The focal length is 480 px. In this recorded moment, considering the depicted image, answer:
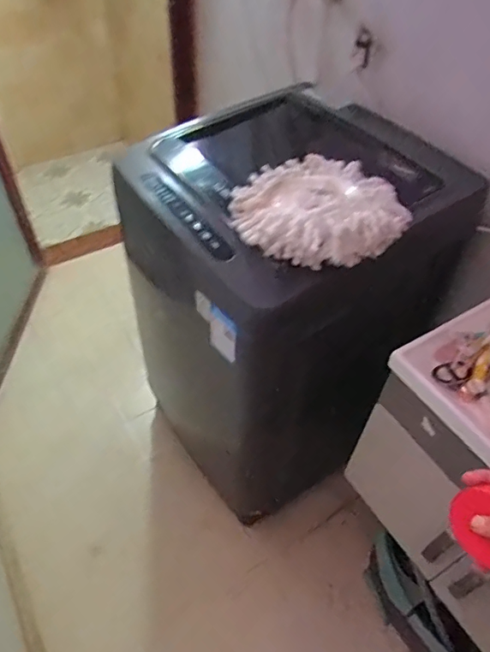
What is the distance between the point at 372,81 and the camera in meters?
1.053

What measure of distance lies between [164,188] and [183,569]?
956 mm

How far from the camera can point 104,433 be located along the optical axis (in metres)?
1.543

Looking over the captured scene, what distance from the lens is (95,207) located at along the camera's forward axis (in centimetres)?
217.7

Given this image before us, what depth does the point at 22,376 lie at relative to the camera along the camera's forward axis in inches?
64.42

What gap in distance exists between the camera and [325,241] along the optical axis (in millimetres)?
675

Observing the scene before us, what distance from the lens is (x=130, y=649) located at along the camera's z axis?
1118mm

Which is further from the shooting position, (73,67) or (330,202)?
(73,67)

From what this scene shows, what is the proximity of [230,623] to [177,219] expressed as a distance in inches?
39.13

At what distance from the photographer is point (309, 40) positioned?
110.7 centimetres

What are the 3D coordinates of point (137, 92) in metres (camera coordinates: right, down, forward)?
(-0.526, -1.143, 2.345)

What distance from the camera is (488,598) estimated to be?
0.761 metres

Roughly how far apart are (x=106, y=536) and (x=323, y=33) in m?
1.326

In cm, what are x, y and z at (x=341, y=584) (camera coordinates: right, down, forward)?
(24.1, 64.8, 119.7)

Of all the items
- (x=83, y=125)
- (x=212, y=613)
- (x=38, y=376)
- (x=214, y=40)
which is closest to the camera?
(x=212, y=613)

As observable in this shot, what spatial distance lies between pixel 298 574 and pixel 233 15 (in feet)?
4.924

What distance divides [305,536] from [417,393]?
0.719m

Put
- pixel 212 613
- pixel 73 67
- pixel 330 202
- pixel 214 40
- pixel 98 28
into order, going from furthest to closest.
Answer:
pixel 73 67
pixel 98 28
pixel 214 40
pixel 212 613
pixel 330 202

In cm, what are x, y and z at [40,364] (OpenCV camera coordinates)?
(-71.2, 13.3, 166.8)

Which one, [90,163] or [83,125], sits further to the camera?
[83,125]

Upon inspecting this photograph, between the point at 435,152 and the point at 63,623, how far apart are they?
1269 mm

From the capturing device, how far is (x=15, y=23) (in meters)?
2.106
